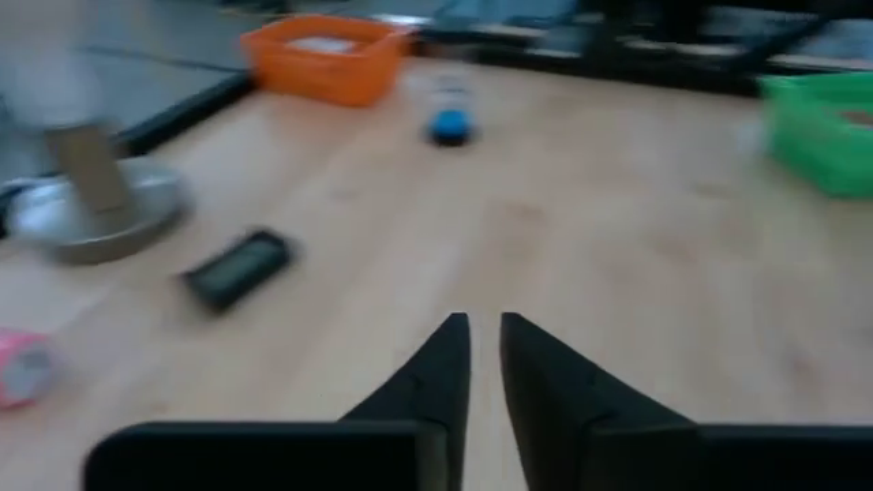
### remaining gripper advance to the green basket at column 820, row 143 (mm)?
I'd say 247 mm.

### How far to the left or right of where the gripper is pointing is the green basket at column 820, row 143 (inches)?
It comes to 11.0 in to the right.

